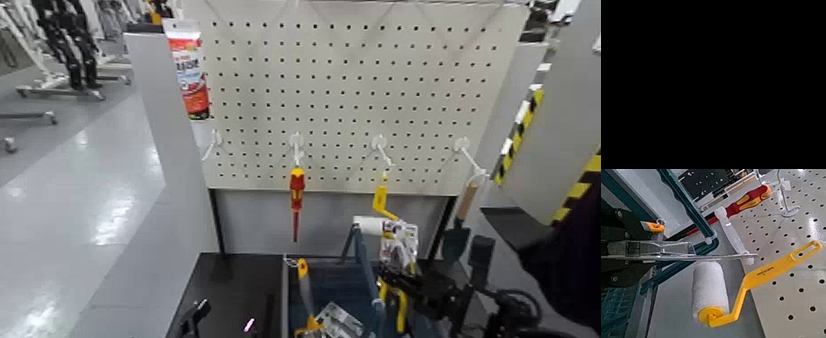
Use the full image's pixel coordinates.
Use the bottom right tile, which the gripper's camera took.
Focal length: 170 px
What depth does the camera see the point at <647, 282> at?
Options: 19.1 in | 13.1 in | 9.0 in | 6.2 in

9.0 in

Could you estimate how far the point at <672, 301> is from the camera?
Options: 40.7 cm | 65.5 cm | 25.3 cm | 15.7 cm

40.7 cm

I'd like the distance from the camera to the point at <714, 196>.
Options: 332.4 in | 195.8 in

195.8 in

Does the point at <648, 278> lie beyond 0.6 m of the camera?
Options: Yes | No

No

